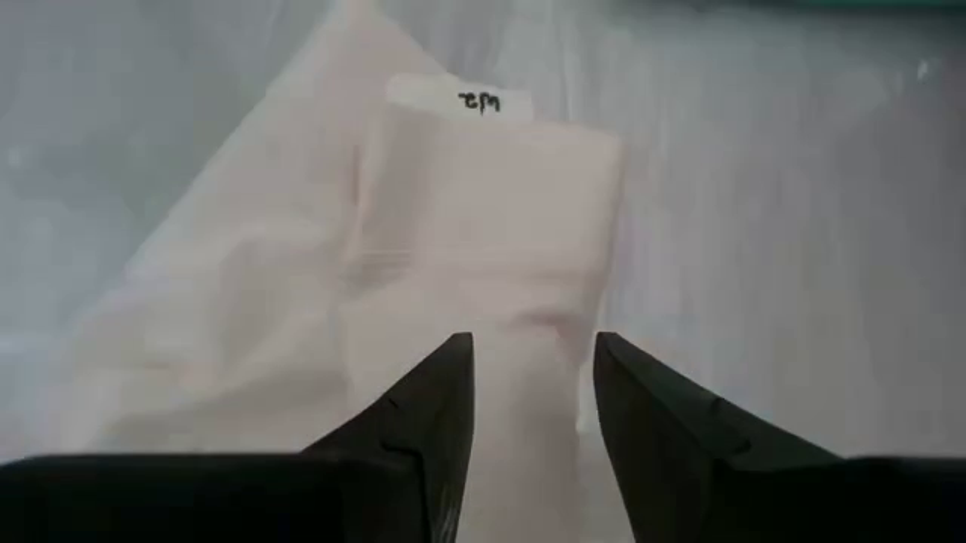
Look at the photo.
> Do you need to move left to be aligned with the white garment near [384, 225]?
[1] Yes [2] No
1
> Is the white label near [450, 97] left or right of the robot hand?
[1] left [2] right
1
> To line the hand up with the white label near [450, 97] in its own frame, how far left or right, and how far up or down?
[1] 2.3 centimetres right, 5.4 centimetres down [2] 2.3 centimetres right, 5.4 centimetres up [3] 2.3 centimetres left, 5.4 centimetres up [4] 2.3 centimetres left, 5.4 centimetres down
3
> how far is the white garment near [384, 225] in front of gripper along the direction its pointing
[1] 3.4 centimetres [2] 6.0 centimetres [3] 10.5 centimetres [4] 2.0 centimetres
2
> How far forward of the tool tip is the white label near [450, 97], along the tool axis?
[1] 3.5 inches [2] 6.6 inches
1
